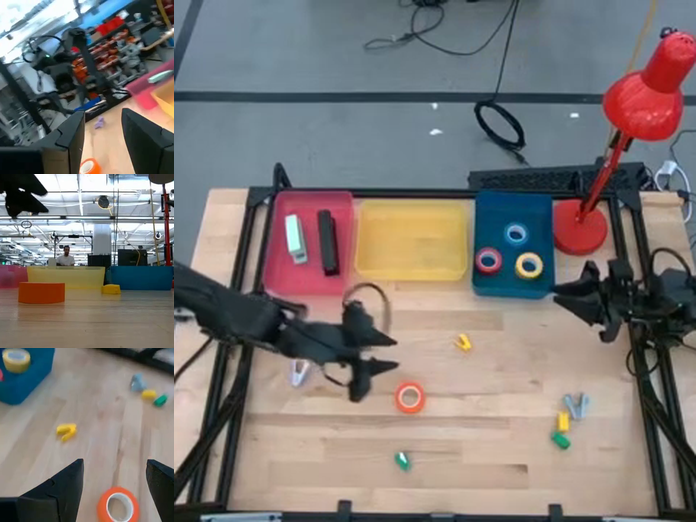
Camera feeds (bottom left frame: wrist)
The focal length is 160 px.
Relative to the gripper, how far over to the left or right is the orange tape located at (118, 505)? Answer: Right 0.021 metres
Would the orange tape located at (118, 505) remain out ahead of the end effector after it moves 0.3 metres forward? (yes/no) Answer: No
